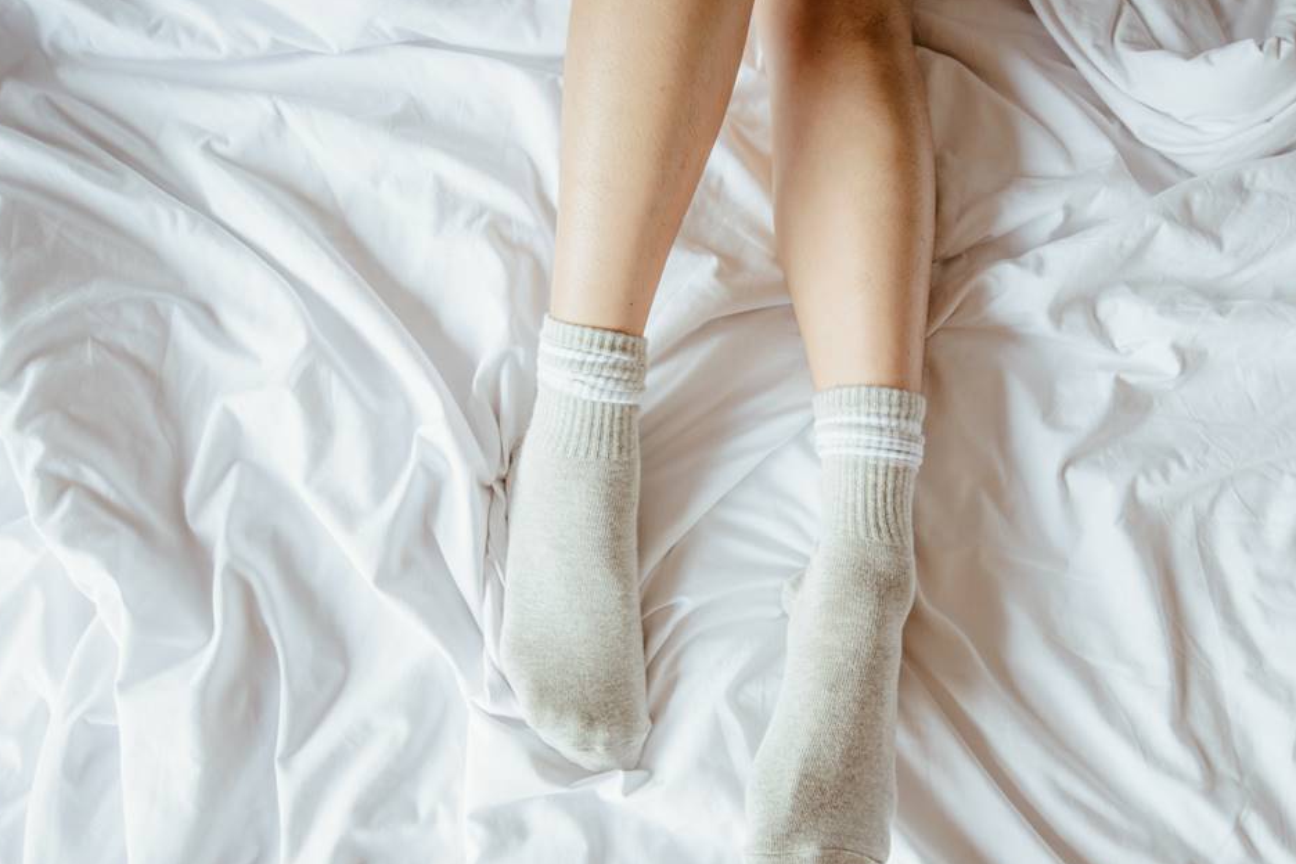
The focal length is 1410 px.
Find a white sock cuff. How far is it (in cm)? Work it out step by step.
Position in the image: (870, 424)
Endpoints: (813, 416), (921, 429)
Span in pixels = √((921 − 813)² + (429 − 416)²) = 109 px
Real span ≈ 7.1 cm
Distance from the camera = focal length × real span / span in pixels = 1410 × 7.1 / 109 = 91.8 cm
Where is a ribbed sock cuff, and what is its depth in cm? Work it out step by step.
Position in the image: (868, 459)
Endpoints: (867, 384), (871, 540)
Span in pixels = √((871 − 867)² + (540 − 384)²) = 156 px
Real span ≈ 10.2 cm
Distance from the camera = focal length × real span / span in pixels = 1410 × 10.2 / 156 = 92.2 cm
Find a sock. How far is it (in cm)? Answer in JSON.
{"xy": [838, 663], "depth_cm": 89.1}
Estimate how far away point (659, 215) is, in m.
0.90
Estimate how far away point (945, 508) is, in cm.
98.9
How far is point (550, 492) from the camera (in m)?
0.92
